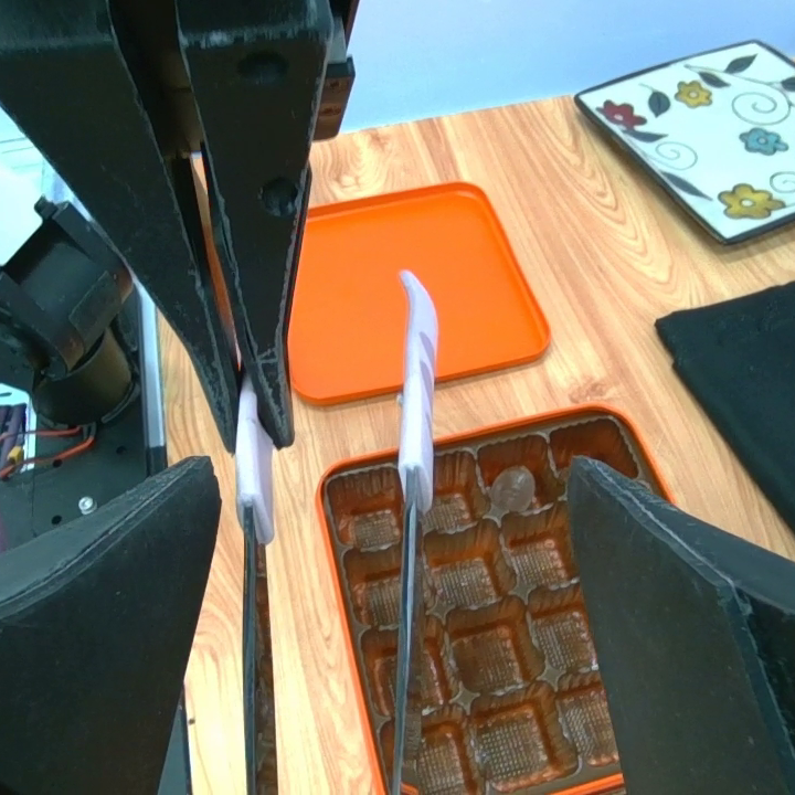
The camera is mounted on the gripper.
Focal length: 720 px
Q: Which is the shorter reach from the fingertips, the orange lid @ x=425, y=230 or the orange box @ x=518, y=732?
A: the orange box
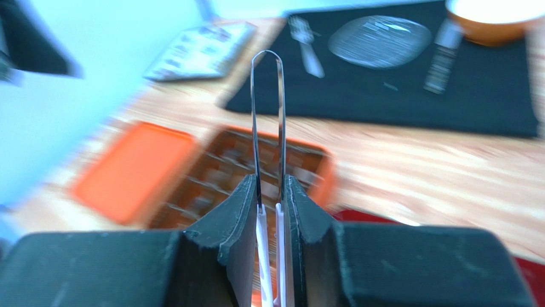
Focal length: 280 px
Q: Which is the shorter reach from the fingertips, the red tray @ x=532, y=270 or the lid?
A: the red tray
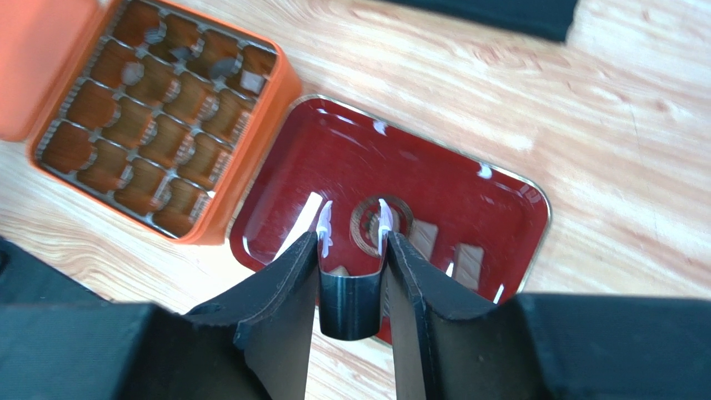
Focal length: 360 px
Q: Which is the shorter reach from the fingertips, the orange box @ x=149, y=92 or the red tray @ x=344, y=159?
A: the red tray
